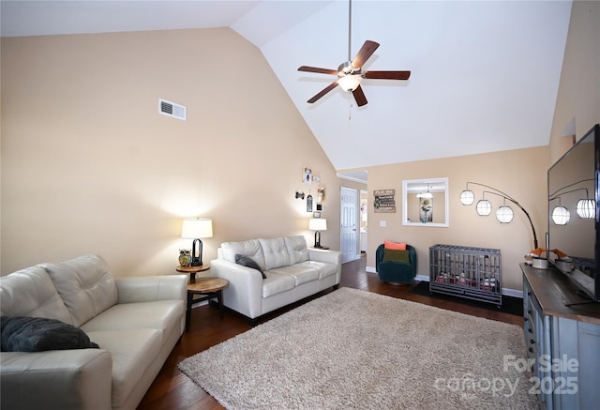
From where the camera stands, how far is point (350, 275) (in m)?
5.33

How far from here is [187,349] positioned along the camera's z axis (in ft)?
7.79

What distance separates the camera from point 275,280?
3.15 metres

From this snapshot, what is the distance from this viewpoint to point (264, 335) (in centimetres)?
260

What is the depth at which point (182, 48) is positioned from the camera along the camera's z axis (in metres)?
3.30

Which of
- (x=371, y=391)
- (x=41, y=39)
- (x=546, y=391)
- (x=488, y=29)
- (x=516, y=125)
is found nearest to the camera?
(x=546, y=391)

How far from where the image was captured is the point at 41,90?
231cm

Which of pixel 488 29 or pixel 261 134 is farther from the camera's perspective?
pixel 261 134

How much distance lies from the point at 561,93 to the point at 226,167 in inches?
182

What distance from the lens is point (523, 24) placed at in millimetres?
2723

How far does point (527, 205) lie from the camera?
3.99m

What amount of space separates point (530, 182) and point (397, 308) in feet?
10.2

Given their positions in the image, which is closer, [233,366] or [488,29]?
[233,366]

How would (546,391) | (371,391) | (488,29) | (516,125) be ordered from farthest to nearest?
(516,125) > (488,29) > (371,391) > (546,391)

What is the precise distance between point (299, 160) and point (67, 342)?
4464 mm

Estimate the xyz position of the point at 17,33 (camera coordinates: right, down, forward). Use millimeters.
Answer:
(-2536, -1539, 2148)

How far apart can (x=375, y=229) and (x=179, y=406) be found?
482 centimetres

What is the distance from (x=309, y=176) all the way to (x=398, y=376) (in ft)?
13.4

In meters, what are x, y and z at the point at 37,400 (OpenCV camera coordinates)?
(-1.17, 0.87, 1.07)

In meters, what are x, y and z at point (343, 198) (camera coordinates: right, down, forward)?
(1.22, -0.18, 6.68)

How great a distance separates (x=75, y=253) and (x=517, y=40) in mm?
5522

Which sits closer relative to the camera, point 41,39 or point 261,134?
point 41,39

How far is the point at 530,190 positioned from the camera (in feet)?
13.0
